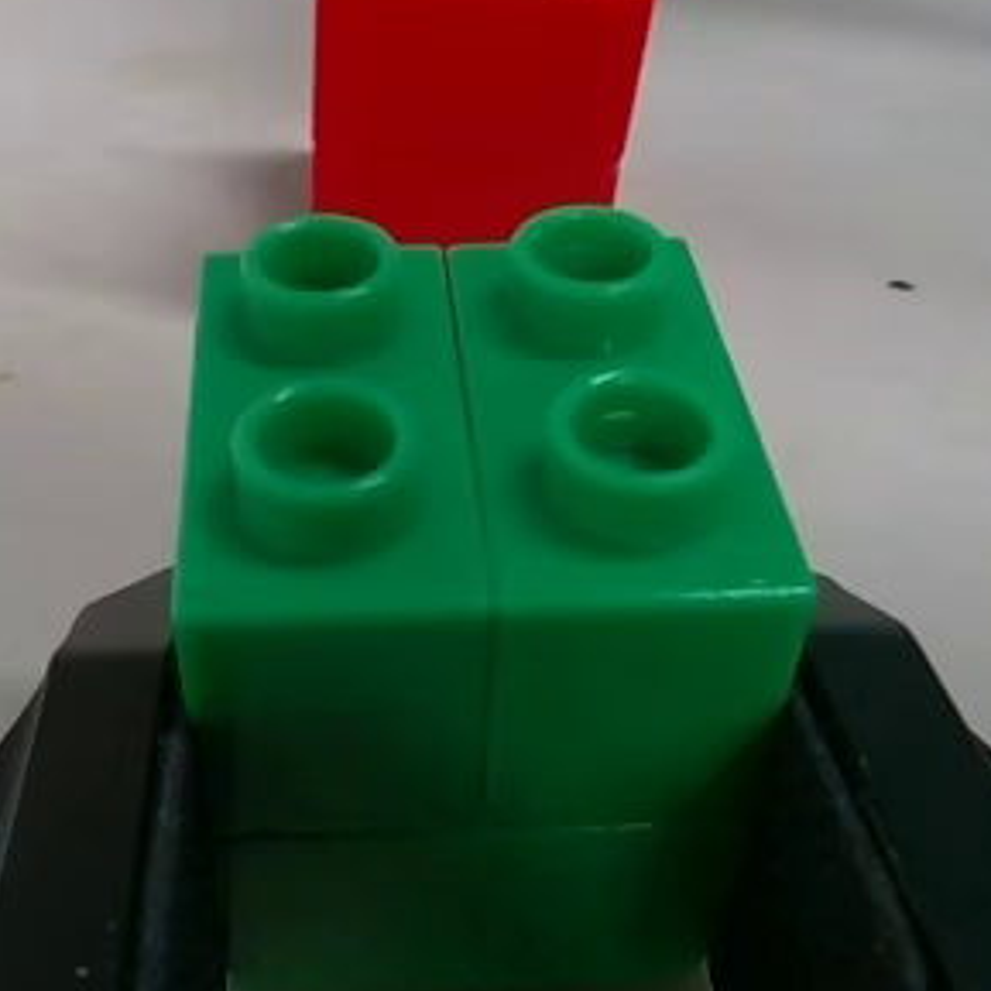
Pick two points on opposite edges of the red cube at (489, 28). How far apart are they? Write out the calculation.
Physical size ≈ 3.1 cm
Endpoints: (313, 17), (645, 39)
Apparent size = √((645 − 313)² + (39 − 17)²) = 333 px
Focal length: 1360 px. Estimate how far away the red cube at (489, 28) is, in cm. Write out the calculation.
Depth = focal length × physical size ÷ apparent size = 1360 × 3.1 ÷ 333 = 12.7 cm
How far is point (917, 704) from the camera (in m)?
0.072
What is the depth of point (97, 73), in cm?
18.3
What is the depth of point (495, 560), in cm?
7.0
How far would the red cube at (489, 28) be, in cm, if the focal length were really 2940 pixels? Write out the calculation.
Depth = focal length × physical size ÷ apparent size = 2940 × 3.1 ÷ 333 = 27.4 cm
